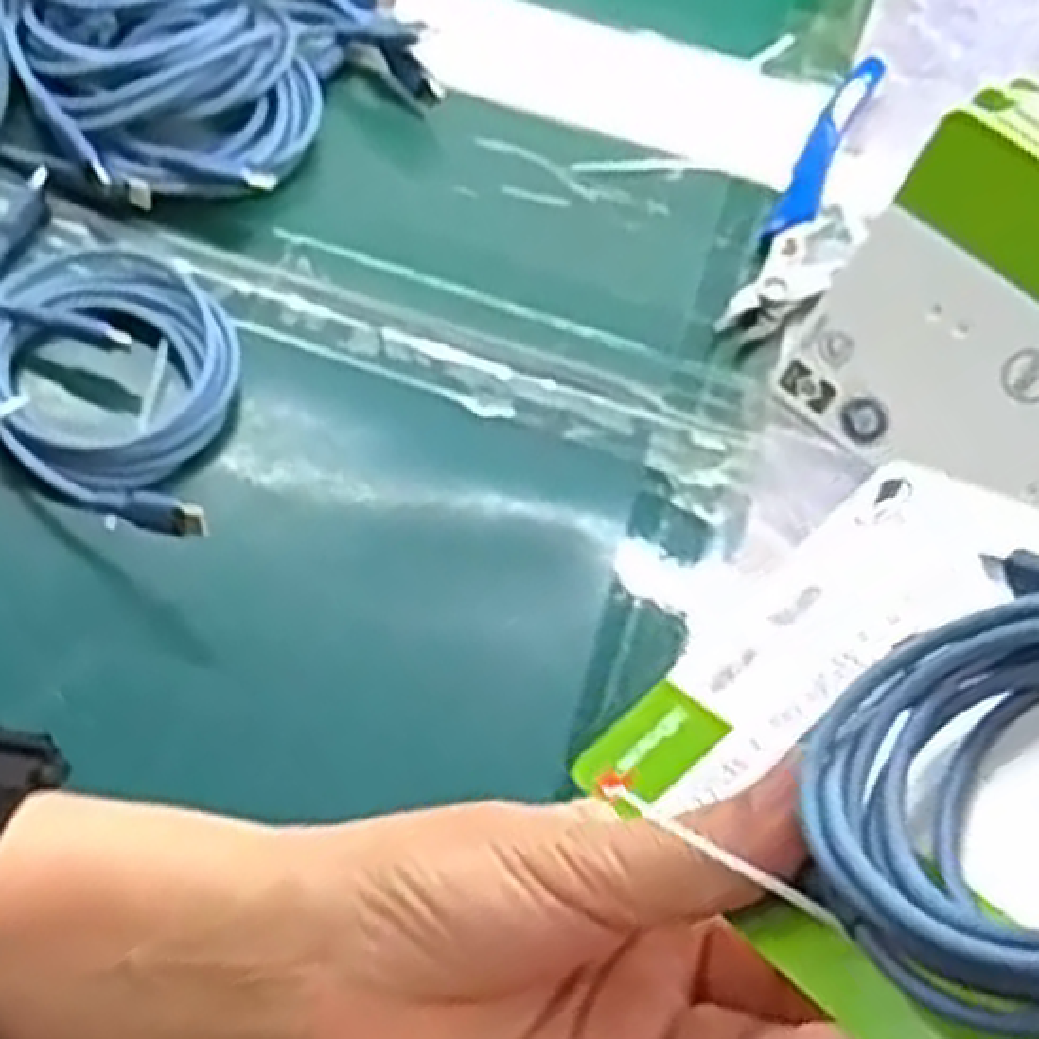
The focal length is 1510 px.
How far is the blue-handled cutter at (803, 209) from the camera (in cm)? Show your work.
Edge pixels: (880, 57), (743, 345)
True span across the line of sight ≈ 10.9 cm
Apparent span = √((880 − 743)² + (345 − 57)²) = 319 px
Distance = focal length × true span / apparent span = 1510 × 10.9 / 319 = 51.6 cm
